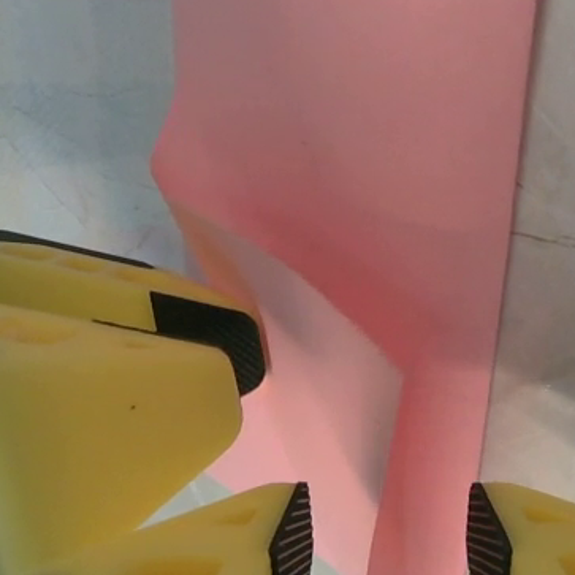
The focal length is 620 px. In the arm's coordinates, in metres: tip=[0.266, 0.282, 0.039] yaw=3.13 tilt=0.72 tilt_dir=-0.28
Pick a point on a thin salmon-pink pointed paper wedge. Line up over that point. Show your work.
Thin salmon-pink pointed paper wedge: at (342, 133)
Where the gripper would land: (492, 435)
Offset right in the image ≈ -0.035 m
Offset up in the image ≈ 0.054 m
Image right, in the arm's axes = (cos(yaw), sin(yaw)) = (cos(3.13), sin(3.13)) = (-1.000, 0.012)
Image up, in the arm's axes = (-sin(yaw), cos(yaw)) = (-0.012, -1.000)
Move = offset right * image right + offset up * image up = -0.035 * (-1.000, 0.012) + 0.054 * (-0.012, -1.000) = (0.034, -0.054) m
Goal = tip + move = (0.266, 0.282) + (0.034, -0.054) = (0.300, 0.228) m
Distance to move = sqrt(0.034^2 + (-0.054)^2) = 0.064 m
Lined up before moving (within 0.02 m)? 0.064 >= 0.02, so no
